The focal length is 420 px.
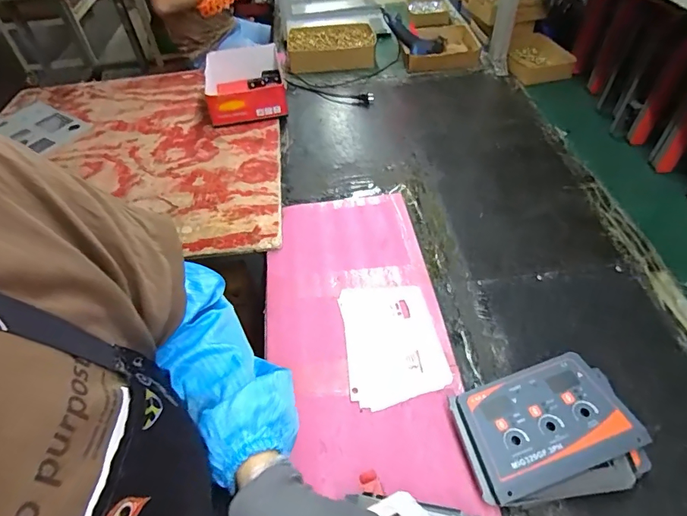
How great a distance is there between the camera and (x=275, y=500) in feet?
0.93

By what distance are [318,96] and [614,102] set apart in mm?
766

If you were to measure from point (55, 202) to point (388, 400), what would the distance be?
490mm

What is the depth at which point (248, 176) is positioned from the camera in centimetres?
95.1

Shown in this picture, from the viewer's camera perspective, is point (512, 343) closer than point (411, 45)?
Yes

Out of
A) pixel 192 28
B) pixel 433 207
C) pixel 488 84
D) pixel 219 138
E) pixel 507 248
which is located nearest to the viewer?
pixel 507 248

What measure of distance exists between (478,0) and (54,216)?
1475 millimetres

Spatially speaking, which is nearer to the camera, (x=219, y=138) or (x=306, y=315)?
(x=306, y=315)

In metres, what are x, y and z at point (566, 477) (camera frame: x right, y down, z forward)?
(0.259, 0.254, 0.505)

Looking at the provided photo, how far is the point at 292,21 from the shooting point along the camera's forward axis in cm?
155.9

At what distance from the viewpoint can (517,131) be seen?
1020 mm

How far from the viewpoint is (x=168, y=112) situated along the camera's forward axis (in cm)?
118.8

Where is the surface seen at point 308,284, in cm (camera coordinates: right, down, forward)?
(-6.1, 4.6, 74.2)

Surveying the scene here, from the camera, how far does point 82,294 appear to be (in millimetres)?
244

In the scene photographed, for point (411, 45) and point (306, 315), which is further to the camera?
point (411, 45)

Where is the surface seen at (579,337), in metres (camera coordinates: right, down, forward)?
(0.360, 0.121, 0.656)

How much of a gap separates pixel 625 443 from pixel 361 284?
1.358ft

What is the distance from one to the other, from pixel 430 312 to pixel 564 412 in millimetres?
228

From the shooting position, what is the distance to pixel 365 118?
1.10 meters

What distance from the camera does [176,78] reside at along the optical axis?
1351mm

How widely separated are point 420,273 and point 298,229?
0.846 feet

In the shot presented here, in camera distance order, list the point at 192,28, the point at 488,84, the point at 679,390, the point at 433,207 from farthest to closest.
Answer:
the point at 192,28
the point at 488,84
the point at 433,207
the point at 679,390

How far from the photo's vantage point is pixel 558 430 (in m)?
0.53
